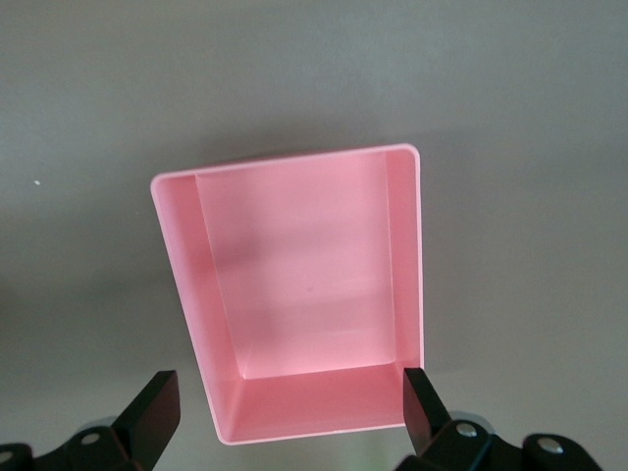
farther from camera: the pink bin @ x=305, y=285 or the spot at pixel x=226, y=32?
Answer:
pink bin @ x=305, y=285
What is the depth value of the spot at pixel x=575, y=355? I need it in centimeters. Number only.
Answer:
53.0
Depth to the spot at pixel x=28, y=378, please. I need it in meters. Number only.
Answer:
0.514
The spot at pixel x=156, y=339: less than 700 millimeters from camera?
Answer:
yes
